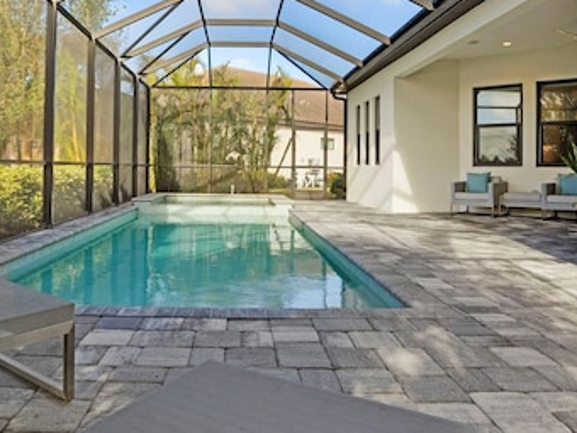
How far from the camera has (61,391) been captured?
2131mm

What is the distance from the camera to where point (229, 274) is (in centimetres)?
605

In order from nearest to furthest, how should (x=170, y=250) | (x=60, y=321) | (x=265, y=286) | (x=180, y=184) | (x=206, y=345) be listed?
(x=60, y=321) < (x=206, y=345) < (x=265, y=286) < (x=170, y=250) < (x=180, y=184)

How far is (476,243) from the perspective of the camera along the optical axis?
6.73 meters

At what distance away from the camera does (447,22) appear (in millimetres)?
7622

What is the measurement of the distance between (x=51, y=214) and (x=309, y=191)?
8.78 metres

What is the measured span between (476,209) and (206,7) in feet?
21.7

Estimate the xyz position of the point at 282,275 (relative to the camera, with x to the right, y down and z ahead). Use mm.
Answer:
(-87, 649, 5999)

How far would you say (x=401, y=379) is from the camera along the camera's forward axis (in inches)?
98.8

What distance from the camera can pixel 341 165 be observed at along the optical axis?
1505cm

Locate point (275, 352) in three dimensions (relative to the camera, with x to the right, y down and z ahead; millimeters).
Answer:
(-77, 694, 2807)

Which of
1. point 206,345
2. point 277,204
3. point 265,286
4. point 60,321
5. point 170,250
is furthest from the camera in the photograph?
point 277,204

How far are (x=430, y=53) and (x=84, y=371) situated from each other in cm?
780

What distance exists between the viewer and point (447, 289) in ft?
14.0

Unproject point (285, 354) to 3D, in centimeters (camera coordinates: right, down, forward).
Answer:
(-2, 69, 278)

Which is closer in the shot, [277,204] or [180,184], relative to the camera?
[277,204]

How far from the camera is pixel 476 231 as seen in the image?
7.91 meters

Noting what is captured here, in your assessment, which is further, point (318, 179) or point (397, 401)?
point (318, 179)

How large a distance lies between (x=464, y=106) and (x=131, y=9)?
6.72 meters

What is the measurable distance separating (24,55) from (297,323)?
5364mm

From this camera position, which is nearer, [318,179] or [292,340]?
[292,340]

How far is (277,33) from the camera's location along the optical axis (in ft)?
38.0

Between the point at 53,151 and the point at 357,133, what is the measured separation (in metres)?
8.25
